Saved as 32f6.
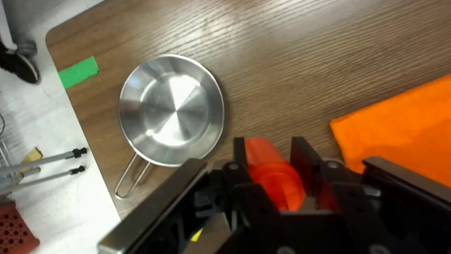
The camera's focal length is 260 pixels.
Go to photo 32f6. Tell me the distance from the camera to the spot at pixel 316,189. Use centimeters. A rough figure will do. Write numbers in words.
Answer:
Thirteen centimetres.
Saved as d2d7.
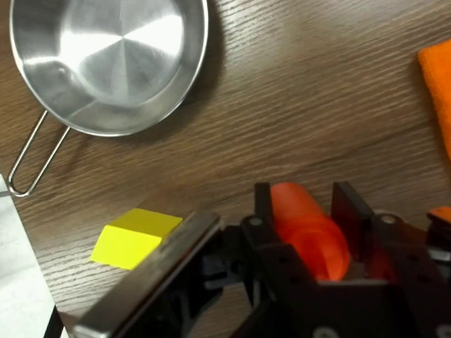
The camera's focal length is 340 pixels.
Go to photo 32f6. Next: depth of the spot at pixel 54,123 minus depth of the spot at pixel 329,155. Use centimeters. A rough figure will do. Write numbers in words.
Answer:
Eighty-four centimetres.
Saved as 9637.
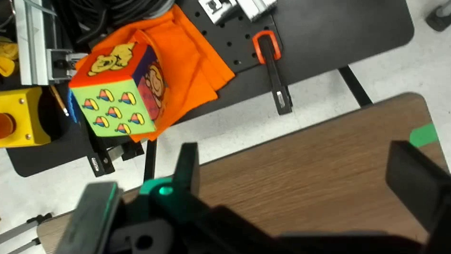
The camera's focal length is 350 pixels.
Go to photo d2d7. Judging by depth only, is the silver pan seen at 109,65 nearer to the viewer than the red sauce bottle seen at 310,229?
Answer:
No.
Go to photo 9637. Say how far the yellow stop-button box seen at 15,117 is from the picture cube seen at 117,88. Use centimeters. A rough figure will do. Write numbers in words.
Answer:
Twenty centimetres.
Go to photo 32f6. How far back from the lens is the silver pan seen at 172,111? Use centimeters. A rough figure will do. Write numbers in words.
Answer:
Thirty-four centimetres.
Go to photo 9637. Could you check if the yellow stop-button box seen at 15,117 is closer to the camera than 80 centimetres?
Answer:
Yes.
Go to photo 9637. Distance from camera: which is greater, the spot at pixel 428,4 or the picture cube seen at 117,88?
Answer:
The spot at pixel 428,4.
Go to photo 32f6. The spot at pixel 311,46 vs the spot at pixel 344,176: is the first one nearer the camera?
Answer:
No.
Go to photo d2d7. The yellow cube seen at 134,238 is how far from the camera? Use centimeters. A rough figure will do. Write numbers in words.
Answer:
Twenty-three centimetres.
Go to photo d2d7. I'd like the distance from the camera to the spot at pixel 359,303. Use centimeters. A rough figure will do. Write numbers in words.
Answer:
Eight centimetres.
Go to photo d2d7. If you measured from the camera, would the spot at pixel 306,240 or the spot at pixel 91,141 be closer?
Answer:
The spot at pixel 306,240.
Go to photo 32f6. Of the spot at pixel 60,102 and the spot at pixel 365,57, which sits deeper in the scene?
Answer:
The spot at pixel 60,102.
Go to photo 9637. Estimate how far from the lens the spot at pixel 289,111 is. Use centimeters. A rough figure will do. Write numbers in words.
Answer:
Forty-one centimetres.
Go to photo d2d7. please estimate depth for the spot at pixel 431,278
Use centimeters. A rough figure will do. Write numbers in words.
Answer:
Eight centimetres.
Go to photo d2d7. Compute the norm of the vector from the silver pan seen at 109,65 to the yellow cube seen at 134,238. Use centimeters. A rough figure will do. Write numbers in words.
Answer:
Twelve centimetres.
